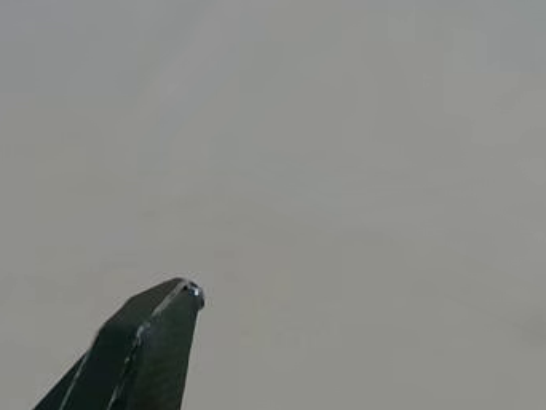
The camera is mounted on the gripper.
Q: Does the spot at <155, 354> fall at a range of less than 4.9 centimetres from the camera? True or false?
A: false
